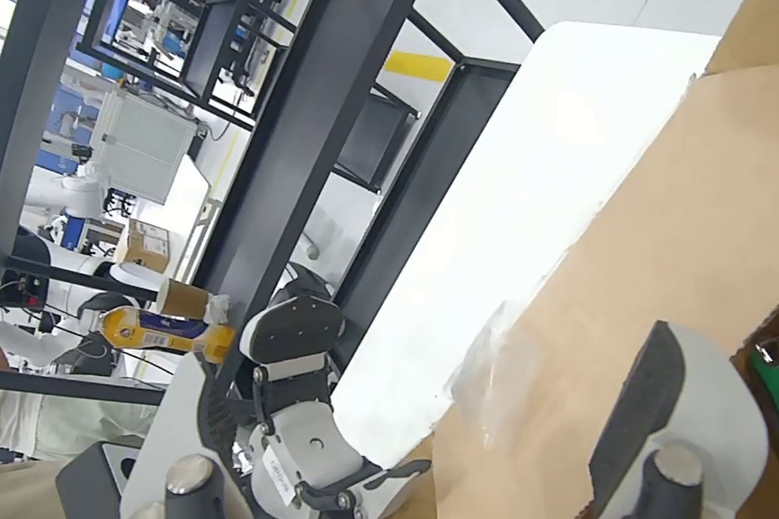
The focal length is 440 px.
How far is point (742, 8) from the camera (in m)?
0.17
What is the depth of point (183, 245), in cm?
149.5
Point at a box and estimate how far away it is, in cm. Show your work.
Position in the image: (145, 244)
Endpoints: (120, 239), (169, 251)
Apparent size = sqrt((169 - 120)^2 + (251 - 239)^2) = 50 px
Real size ≈ 17.4 cm
Distance = focal length * real size / apparent size = 440 * 17.4 / 50 = 153.1 cm
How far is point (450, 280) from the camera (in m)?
0.52
